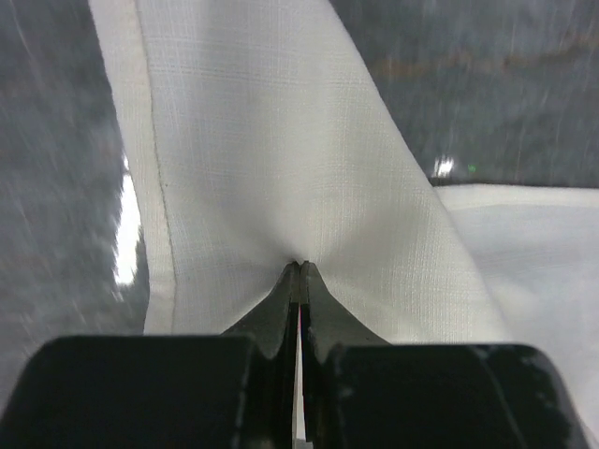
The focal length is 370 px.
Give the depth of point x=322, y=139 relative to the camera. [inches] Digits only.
5.2
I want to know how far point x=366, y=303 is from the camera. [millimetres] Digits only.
158
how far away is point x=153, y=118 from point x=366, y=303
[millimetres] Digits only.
109
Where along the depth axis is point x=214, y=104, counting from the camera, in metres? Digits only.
0.119
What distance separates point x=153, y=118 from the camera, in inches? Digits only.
4.6
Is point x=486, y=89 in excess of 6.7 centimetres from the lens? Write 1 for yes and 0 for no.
1
